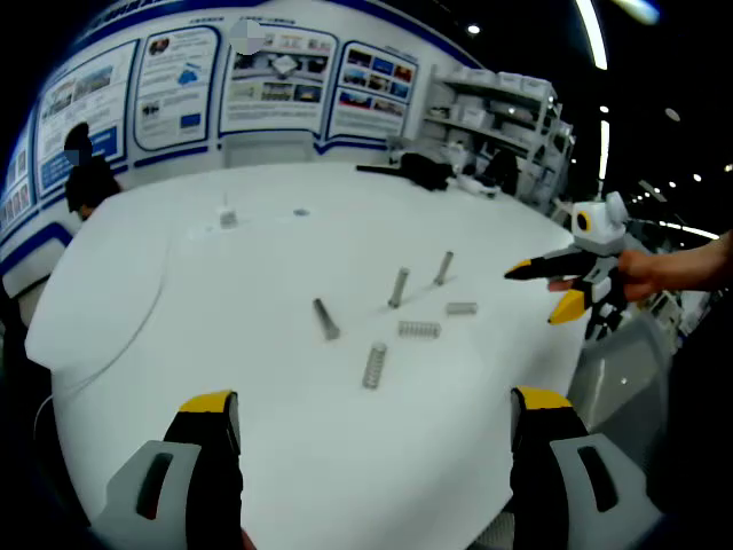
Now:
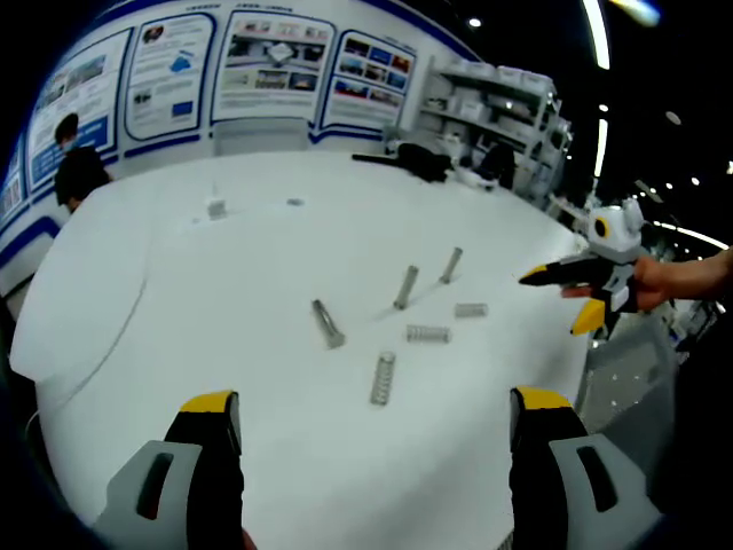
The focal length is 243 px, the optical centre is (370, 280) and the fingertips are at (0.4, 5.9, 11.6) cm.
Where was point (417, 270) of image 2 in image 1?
[408, 272]
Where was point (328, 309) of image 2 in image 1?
[327, 306]
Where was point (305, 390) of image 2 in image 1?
[304, 376]
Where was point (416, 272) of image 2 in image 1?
[407, 273]
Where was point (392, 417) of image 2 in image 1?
[384, 404]
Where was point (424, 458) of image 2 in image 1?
[419, 453]
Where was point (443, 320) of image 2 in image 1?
[435, 317]
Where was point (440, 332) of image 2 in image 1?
[430, 327]
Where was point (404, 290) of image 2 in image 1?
[397, 290]
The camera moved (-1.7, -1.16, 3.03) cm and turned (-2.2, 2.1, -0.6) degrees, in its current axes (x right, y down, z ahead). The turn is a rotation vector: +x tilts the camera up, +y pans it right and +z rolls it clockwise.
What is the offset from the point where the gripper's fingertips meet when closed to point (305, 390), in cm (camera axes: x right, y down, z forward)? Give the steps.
Match in image 1: (304, 376)
Lens distortion: too large to triangulate
Depth ≈ 18.8 cm
Right of the camera ≈ -5.6 cm
Down from the camera ≈ 9.4 cm
Offset = (right, down, depth) − fingertips = (-5.6, 9.4, 18.8) − (0.4, 5.9, 11.6) = (-6.0, 3.5, 7.2) cm
Would closing now pinch that exact spot? no
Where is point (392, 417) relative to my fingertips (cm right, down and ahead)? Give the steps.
Match in image 1: (384, 404)
Lens distortion: too large to triangulate
Depth ≈ 18.4 cm
Right of the camera ≈ 1.9 cm
Down from the camera ≈ 11.8 cm
Offset = (right, down, depth) − fingertips = (1.9, 11.8, 18.4) − (0.4, 5.9, 11.6) = (1.5, 5.9, 6.8) cm
Would closing now pinch that exact spot? no
